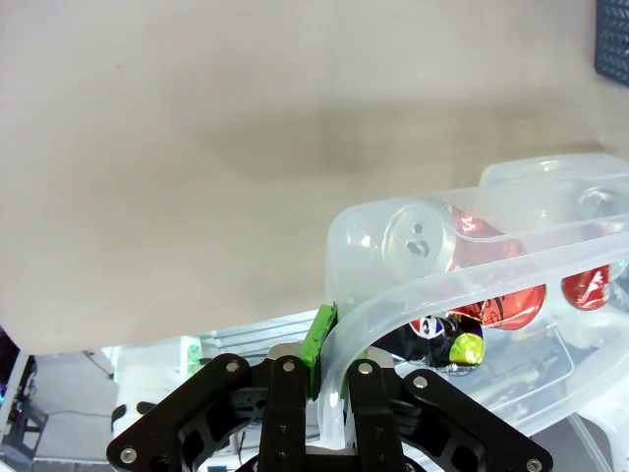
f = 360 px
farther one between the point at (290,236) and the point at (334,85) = the point at (290,236)
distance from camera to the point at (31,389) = 1381 millimeters
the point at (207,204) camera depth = 348 millimeters
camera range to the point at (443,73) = 317 millimeters
